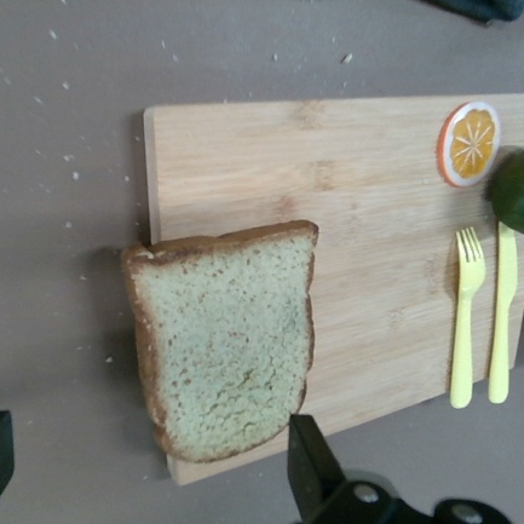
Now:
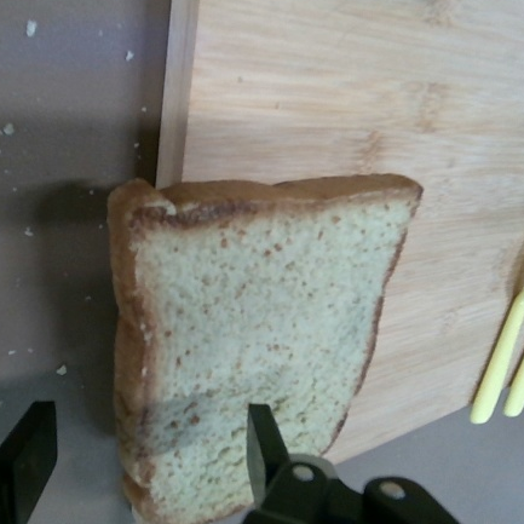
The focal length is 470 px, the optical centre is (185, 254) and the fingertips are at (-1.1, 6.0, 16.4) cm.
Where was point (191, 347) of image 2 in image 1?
[177, 333]
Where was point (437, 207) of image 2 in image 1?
[352, 236]
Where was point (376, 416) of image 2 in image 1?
[351, 397]
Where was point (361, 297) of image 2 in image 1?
[291, 299]
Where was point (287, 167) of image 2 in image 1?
[227, 225]
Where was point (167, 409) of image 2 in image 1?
[168, 372]
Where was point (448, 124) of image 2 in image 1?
[342, 182]
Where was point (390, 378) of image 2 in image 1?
[353, 365]
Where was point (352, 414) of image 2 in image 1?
[326, 393]
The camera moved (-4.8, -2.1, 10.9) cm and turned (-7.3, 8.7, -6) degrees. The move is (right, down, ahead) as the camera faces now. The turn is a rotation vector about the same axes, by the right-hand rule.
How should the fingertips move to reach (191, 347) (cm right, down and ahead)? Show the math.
In image 1: (177, 333)
Lens distortion: small
Without the rotation = (177, 333) rotated by (7.3, -8.7, 6) degrees = (100, 268)
Disparity in x = 100 - 191 = -91 px
Pixels from centre = 100 - 185 = -85 px
Depth = (focal length × move right - pixels from centre × move ahead) / disparity = (470 × (-4.8) - (-85) × 10.9) / (-91) = (-2256 - (-926.5)) / (-91) = -1329.5 / (-91) = 14.6 cm
Right of the camera = (x - centre x) × depth / focal length = (191 - 185) × 14.6 / 470 = 0.2 cm
Down from the camera = (y - centre y) × depth / focal length = (347 - 254) × 14.6 / 470 = 2.9 cm
Offset = (right, down, depth) - fingertips = (0.2, 2.9, 14.6) - (-1.1, 6.0, 16.4) = (1.3, -3.1, -1.8) cm
Between the fingers? no
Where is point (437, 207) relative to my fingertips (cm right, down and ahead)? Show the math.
In image 1: (352, 236)
Lens distortion: small
Without the rotation = (352, 236) rotated by (7.3, -8.7, 6) degrees = (281, 191)
Disparity in x = 281 - 437 = -156 px
Pixels from centre = 281 - 185 = 96 px
Depth = (focal length × move right - pixels from centre × move ahead) / disparity = (470 × (-4.8) - 96 × 10.9) / (-156) = (-2256 - 1046.4) / (-156) = -3302.4 / (-156) = 21.2 cm
Right of the camera ≈ 11.5 cm
Down from the camera ≈ -2.2 cm
Offset = (right, down, depth) - fingertips = (11.5, -2.2, 21.2) - (-1.1, 6.0, 16.4) = (12.6, -8.2, 4.8) cm
Between the fingers? no
